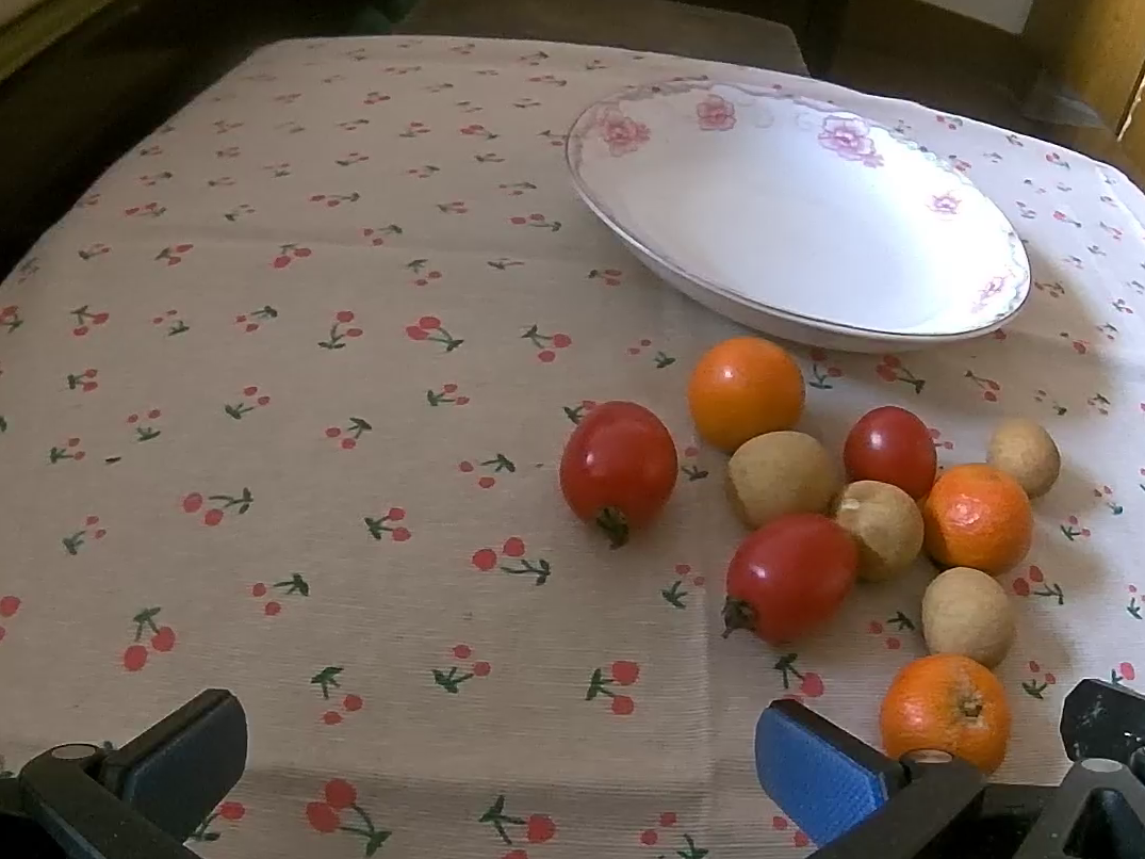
Out of the red tomato seen at (618, 458) and the white floral plate, the one further from the camera is the white floral plate.
The real width of the red tomato seen at (618, 458) is roughly 3 centimetres.
The camera sees the small orange seen at (749, 386) at a depth of 21 centimetres.
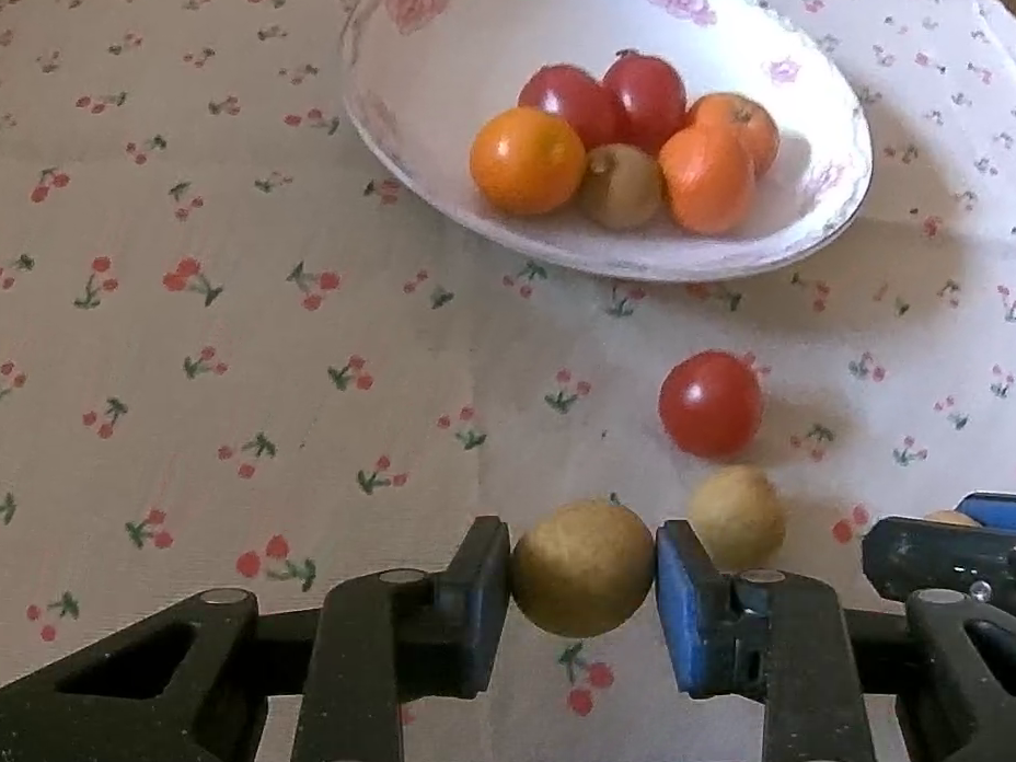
Out of the white bowl and the brown fruit seen at (623, 182), the one further from the camera is the white bowl.
The camera sees the small tan fruit seen at (587, 562) at a depth of 14 centimetres.
